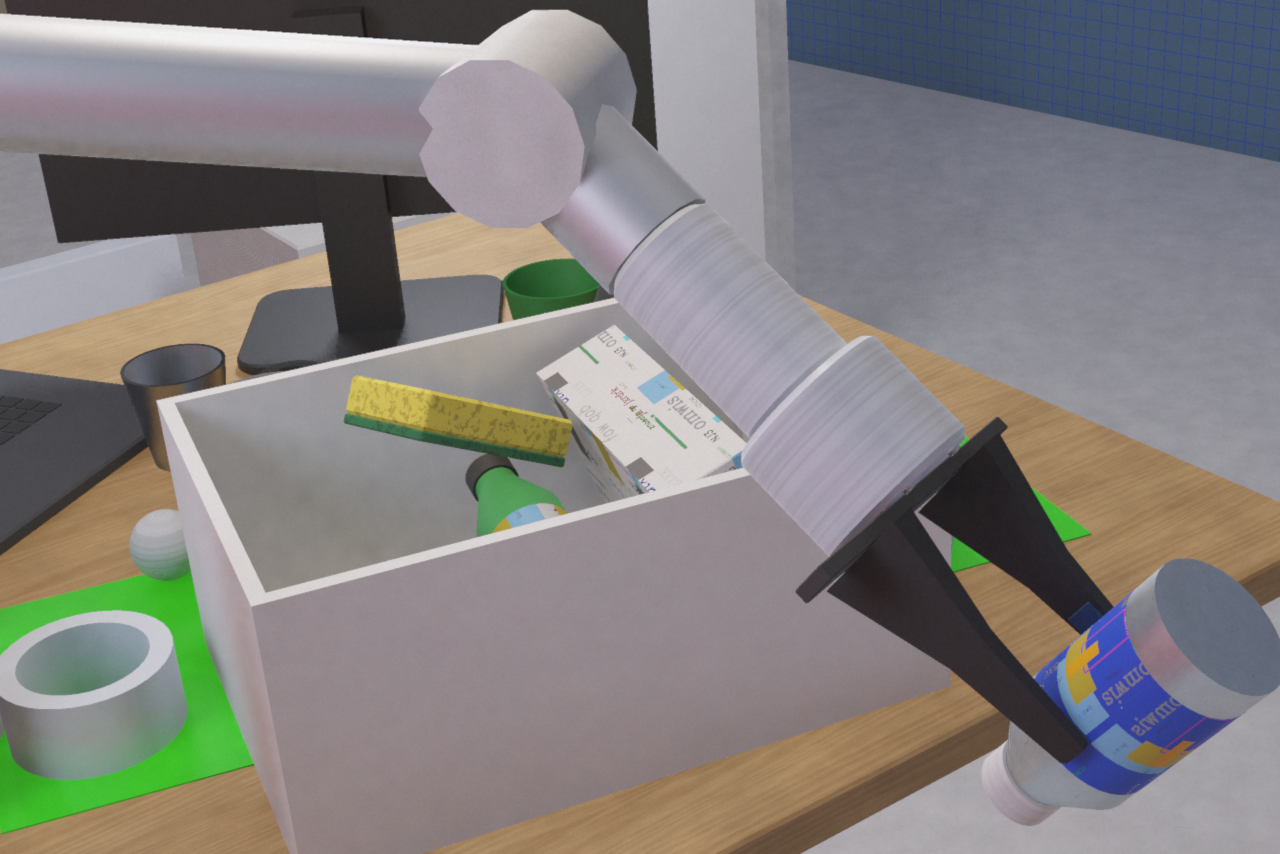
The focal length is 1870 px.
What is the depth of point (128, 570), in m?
1.264
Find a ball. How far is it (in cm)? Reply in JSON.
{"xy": [160, 546], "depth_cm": 121.7}
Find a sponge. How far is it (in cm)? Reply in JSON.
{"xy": [457, 421], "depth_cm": 103.1}
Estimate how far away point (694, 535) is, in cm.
96.1
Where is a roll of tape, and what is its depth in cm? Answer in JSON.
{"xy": [99, 716], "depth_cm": 103.8}
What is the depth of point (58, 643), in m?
1.106
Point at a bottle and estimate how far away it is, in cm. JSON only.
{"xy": [1142, 692], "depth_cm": 60.3}
